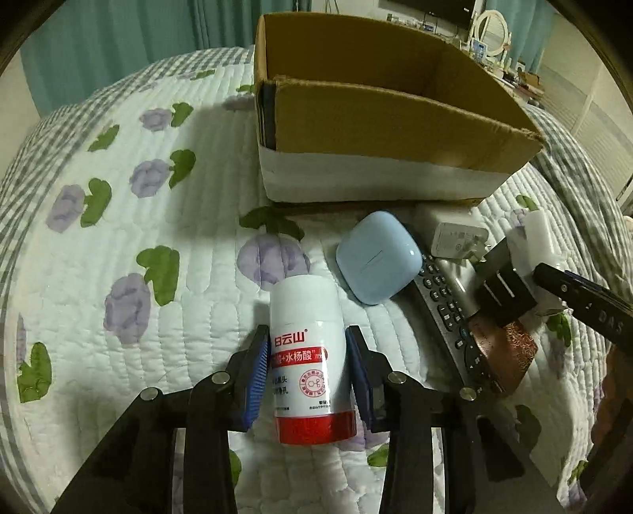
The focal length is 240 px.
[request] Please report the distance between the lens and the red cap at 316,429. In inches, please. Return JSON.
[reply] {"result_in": 3}
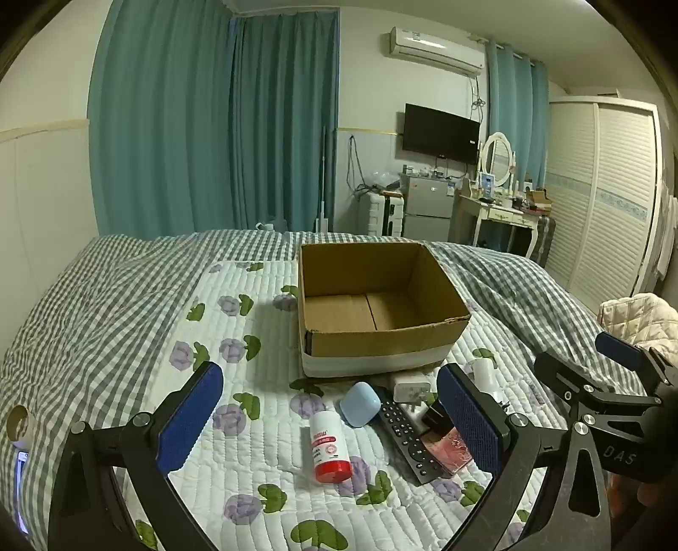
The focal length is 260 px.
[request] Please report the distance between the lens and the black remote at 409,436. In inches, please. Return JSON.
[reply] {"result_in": 10}
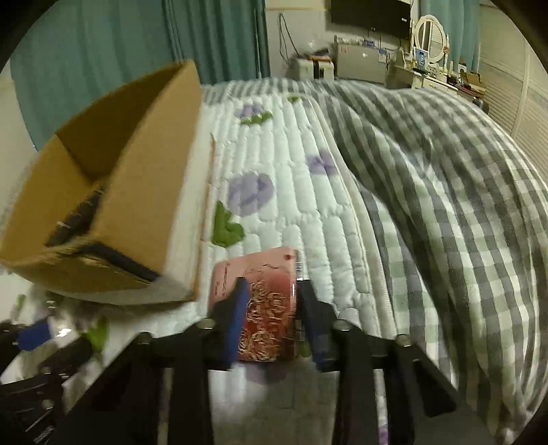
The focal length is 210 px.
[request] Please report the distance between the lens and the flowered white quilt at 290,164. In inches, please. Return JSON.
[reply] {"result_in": 7}
